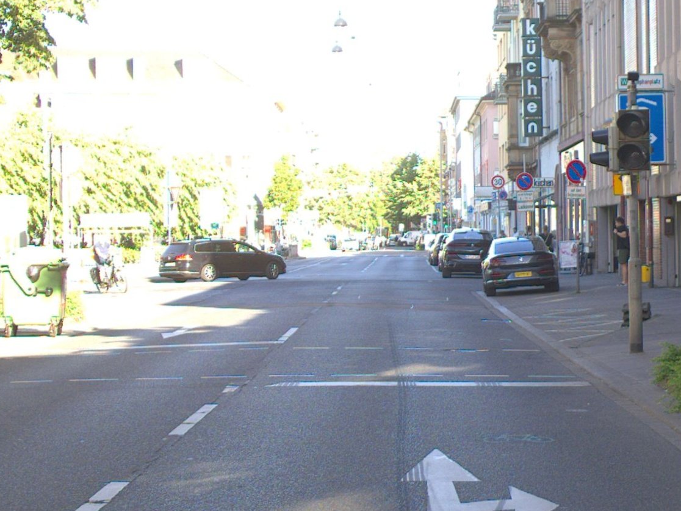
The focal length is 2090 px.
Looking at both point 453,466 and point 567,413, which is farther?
point 567,413

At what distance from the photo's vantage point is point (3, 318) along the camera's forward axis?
112ft

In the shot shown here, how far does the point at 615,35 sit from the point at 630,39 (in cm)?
518

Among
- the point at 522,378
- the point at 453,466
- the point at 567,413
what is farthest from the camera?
the point at 522,378

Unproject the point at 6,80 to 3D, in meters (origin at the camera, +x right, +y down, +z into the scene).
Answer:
(-6.34, -3.29, 40.02)

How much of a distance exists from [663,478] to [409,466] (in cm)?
164

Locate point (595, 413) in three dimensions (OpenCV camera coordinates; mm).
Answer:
(2144, 1317, 17498)

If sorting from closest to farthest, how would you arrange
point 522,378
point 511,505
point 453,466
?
point 511,505
point 453,466
point 522,378

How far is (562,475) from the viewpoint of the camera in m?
13.1

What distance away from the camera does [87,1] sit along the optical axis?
127 ft

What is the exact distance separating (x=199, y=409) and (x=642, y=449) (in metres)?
4.90

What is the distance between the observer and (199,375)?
22728 mm

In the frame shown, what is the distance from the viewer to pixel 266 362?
81.3ft

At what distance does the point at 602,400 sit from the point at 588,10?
53.7 m

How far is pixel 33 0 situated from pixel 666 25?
57.3 ft

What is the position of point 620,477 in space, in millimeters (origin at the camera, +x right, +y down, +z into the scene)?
(1738, 1371, 12923)

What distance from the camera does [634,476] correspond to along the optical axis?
13.0 metres

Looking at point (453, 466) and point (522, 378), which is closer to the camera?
point (453, 466)

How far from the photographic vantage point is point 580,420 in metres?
16.8

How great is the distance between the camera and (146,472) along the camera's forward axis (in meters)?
13.2

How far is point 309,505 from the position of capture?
11.5 metres

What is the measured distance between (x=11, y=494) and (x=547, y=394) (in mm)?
8301

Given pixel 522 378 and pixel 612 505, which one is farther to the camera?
pixel 522 378
